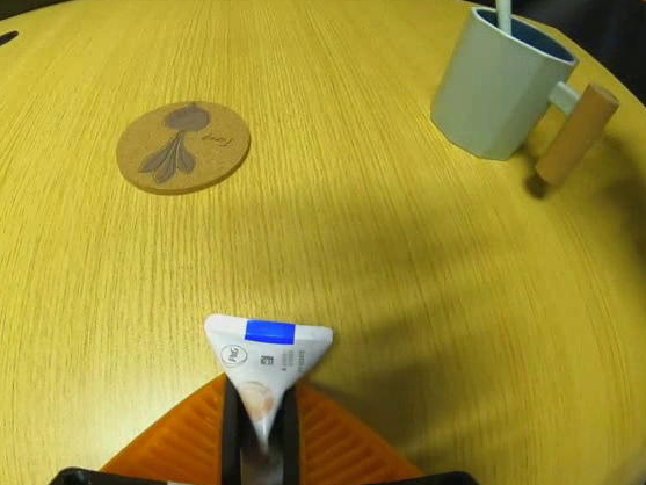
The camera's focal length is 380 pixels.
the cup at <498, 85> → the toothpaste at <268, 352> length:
8.1 in
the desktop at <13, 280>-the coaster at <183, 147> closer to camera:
The desktop
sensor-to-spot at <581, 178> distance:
10.3 in
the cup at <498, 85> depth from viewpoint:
7.4 in
